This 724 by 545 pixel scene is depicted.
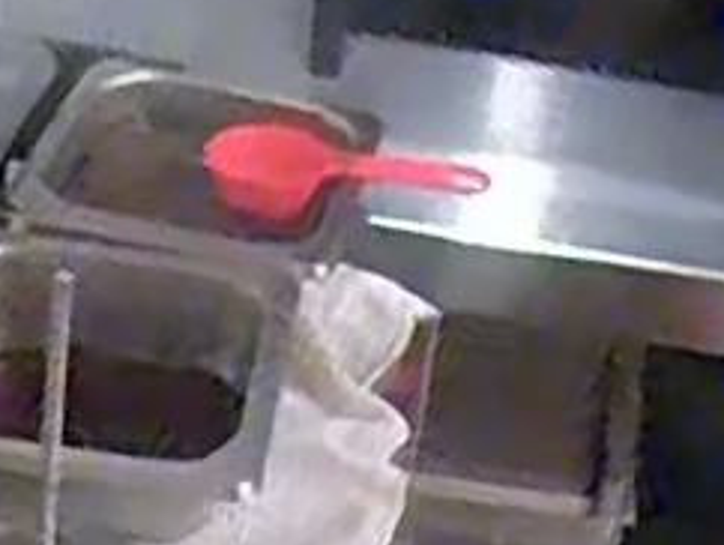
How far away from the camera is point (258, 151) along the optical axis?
90.7 centimetres

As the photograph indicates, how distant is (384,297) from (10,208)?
203 mm

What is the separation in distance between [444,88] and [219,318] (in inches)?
18.82

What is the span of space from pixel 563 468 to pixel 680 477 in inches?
4.30

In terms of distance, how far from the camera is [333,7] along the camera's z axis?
49.43 inches

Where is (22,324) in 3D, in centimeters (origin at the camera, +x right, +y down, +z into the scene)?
(-16.5, 2.5, 83.9)

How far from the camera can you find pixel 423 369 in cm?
95.0

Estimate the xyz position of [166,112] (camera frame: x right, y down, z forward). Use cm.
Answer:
(-10.9, -8.9, 95.2)

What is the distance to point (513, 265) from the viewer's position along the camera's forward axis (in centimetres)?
103.5

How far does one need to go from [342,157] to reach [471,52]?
310 millimetres

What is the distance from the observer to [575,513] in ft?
4.28

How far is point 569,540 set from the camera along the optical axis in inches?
51.08

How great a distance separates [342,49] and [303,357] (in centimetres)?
47.3

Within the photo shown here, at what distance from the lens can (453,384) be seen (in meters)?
1.19

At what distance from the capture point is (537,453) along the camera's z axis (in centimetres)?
125.5

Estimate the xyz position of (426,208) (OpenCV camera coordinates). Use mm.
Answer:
(37, -37, 1001)

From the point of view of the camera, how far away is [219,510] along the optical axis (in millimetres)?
751

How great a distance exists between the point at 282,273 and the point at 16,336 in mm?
133
